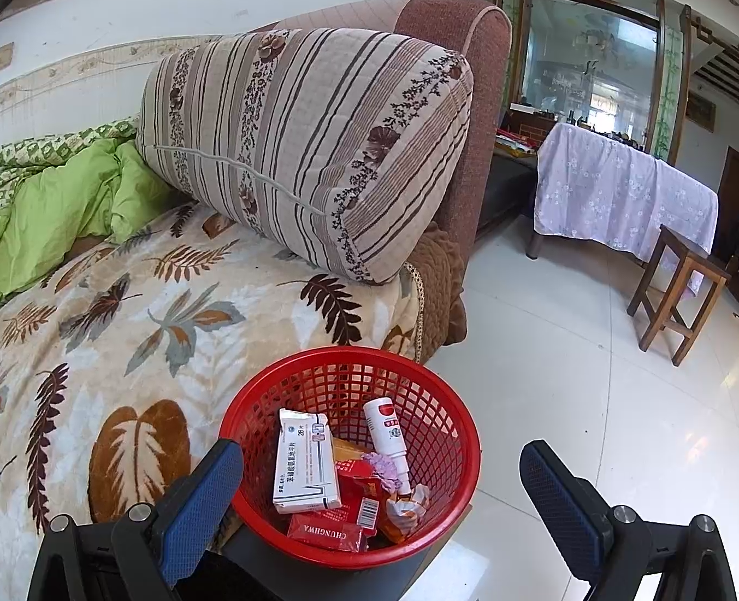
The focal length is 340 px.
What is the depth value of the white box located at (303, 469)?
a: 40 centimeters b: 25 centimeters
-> b
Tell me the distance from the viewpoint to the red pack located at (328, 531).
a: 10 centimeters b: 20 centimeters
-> b
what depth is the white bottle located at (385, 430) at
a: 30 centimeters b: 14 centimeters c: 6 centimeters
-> a
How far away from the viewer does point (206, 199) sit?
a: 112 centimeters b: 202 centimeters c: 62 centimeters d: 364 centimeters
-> c
